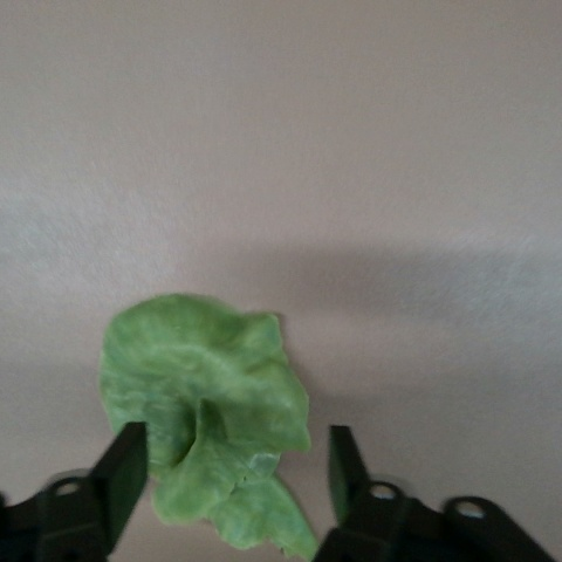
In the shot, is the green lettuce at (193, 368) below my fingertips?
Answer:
No.
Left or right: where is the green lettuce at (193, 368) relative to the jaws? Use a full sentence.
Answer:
The side of the gripper that the green lettuce at (193, 368) is on is the left.
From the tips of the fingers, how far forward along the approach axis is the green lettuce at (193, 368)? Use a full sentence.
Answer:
Measured along the approach axis, the fingertips are short of the green lettuce at (193, 368) by 0.039 metres.
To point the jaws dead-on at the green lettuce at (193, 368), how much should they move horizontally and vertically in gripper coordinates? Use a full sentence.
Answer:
Aligning the claw with the green lettuce at (193, 368) in the gripper's frame takes 0.022 metres left and 0.023 metres up.
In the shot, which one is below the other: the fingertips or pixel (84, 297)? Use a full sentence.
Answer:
In the shot, the fingertips are below pixel (84, 297).
